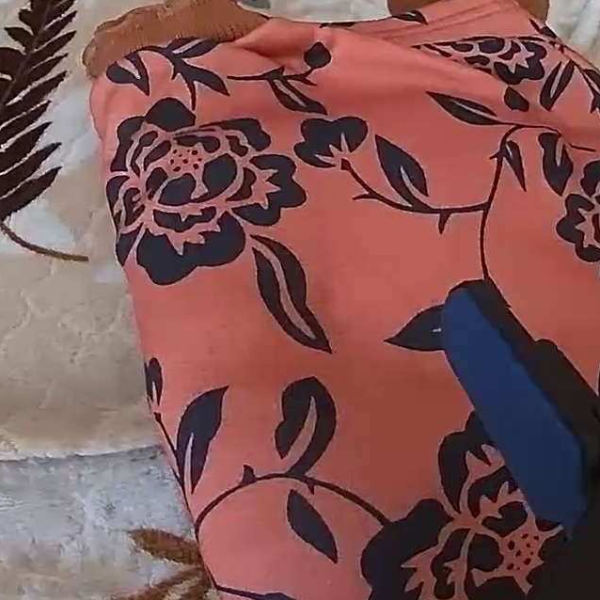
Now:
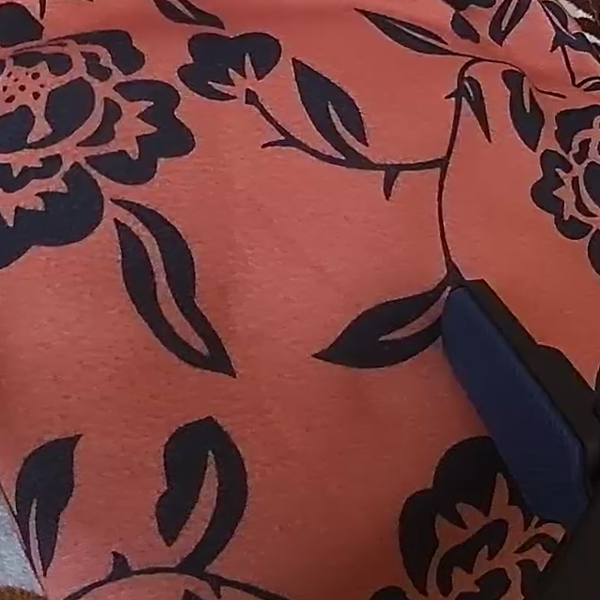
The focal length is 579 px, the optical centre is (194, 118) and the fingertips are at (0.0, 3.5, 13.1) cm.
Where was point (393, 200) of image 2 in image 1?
[445, 234]
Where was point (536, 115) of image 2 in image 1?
[566, 167]
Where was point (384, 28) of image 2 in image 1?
[446, 106]
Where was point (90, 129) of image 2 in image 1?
[235, 189]
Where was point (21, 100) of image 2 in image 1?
[184, 169]
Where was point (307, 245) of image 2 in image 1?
[382, 266]
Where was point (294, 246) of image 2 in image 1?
[374, 267]
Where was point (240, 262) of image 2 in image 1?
[337, 277]
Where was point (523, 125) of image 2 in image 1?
[553, 176]
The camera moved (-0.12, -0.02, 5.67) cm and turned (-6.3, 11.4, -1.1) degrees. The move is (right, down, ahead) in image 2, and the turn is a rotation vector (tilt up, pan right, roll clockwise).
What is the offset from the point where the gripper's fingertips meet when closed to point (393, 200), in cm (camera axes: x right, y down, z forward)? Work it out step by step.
Same point in image 1: (445, 234)
Lens distortion: too large to triangulate
Estimated depth ≈ 12.0 cm
Right of the camera ≈ 4.3 cm
Down from the camera ≈ 1.8 cm
From the fingertips = (right, down, depth) - fingertips = (4.3, 1.8, 12.0) - (0.0, 3.5, 13.1) = (4.3, -1.7, -1.1) cm
Is that point where the fingertips would close? no
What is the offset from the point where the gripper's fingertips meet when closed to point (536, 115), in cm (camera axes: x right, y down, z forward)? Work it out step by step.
Same point in image 1: (566, 167)
Lens distortion: too large to triangulate
Estimated depth ≈ 14.3 cm
Right of the camera ≈ 9.7 cm
Down from the camera ≈ -0.1 cm
From the fingertips = (right, down, depth) - fingertips = (9.7, -0.1, 14.3) - (0.0, 3.5, 13.1) = (9.7, -3.6, 1.2) cm
Is that point where the fingertips would close? no
